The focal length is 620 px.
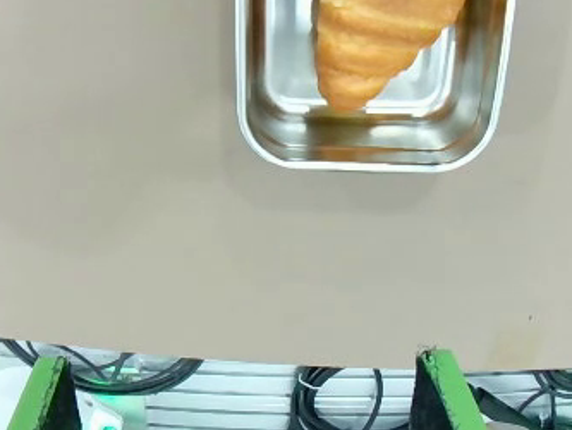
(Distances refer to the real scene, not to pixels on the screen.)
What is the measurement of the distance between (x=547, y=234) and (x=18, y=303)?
0.368m

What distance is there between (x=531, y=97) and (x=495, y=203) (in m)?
0.072

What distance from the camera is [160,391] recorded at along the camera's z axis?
612 millimetres

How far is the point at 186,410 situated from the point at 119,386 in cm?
8.4

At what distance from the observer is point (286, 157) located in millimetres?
310

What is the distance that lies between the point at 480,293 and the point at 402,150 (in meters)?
0.140

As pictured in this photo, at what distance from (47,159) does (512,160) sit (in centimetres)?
28.3

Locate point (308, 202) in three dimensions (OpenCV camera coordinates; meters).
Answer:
(0.014, -0.008, 0.375)

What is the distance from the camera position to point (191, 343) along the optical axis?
430 millimetres

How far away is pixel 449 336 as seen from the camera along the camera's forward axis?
1.417 ft

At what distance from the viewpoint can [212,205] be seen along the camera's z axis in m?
0.375

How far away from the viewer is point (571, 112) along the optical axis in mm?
348

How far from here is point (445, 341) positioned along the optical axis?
0.434 m

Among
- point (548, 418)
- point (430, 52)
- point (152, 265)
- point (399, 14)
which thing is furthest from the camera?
point (548, 418)

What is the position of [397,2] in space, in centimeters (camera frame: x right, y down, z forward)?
(5.2, -9.5, 26.8)

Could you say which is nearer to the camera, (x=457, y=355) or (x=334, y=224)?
(x=334, y=224)

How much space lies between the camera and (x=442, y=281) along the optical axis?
0.406 m

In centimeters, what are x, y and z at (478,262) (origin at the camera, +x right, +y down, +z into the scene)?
(12.8, 3.1, 40.0)

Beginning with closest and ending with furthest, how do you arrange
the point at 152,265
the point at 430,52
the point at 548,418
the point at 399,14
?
the point at 399,14, the point at 430,52, the point at 152,265, the point at 548,418

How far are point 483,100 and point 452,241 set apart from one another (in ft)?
0.355

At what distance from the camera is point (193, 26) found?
1.051ft

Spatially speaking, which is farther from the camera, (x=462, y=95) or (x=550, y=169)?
(x=550, y=169)

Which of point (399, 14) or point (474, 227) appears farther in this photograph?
point (474, 227)
